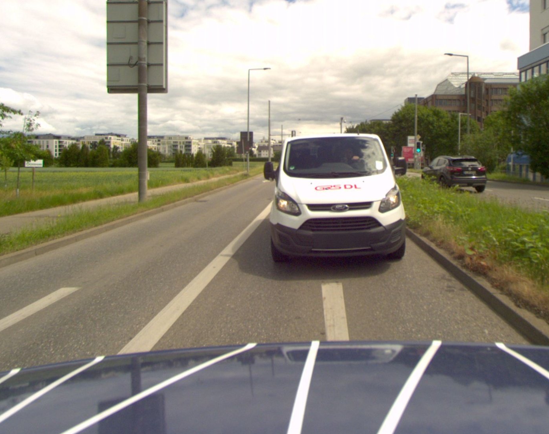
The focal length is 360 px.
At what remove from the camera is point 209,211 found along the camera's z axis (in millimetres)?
12355

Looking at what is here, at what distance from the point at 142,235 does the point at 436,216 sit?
6440 mm

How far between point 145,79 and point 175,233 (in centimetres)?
708

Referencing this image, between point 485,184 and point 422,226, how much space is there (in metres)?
7.76

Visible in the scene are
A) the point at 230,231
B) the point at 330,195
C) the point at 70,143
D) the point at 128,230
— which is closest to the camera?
the point at 330,195

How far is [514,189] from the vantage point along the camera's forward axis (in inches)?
634

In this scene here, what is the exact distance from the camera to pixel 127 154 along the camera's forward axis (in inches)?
2885

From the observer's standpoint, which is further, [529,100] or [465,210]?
[529,100]

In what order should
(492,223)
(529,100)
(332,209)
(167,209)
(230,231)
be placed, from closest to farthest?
(332,209) → (492,223) → (230,231) → (167,209) → (529,100)

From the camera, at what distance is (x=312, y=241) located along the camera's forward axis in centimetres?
470

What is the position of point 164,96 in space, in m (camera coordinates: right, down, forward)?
(-3.96, -4.47, 13.23)

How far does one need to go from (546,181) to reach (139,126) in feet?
61.8

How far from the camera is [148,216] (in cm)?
1086

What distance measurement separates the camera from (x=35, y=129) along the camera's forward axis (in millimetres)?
21016

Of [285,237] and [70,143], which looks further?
[70,143]

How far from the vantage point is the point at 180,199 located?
1377 cm

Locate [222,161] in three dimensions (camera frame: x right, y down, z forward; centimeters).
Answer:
(-972, -1094, 7074)

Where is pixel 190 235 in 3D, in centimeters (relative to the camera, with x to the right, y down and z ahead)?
(-183, 36, 859)

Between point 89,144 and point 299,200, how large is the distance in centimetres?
8148

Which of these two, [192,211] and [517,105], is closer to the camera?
[192,211]

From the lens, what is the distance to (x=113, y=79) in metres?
13.2

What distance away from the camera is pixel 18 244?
7369 mm

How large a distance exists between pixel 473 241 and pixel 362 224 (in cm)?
205
